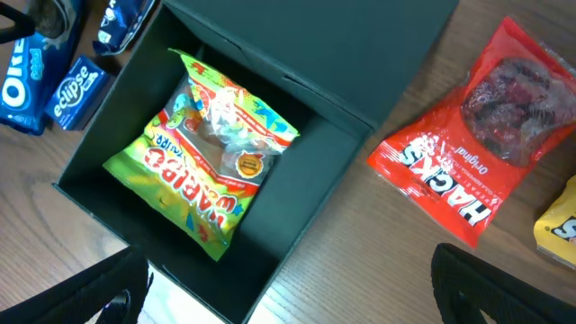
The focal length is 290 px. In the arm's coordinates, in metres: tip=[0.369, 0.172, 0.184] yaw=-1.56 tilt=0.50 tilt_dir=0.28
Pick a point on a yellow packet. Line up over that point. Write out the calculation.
Yellow packet: pixel (560, 226)
Where the gripper would land: (315, 207)
Error right in the image: about 0.199 m
Error up in the image: about -0.009 m
Image right, in the arm's axes = (cos(yaw), sin(yaw)) = (cos(-1.56), sin(-1.56)) = (0.011, -1.000)
Image up, in the arm's axes = (-sin(yaw), cos(yaw)) = (1.000, 0.011)
Move = error right * image right + error up * image up = 0.199 * (0.011, -1.000) + (-0.009) * (1.000, 0.011) = (-0.007, -0.199) m
Target = tip + move = (0.369, 0.172) + (-0.007, -0.199) = (0.362, -0.027) m
Distance to move = sqrt((-0.007)^2 + (-0.199)^2) = 0.199 m
Lined up already (within 0.02 m)? 0.199 >= 0.02, so no
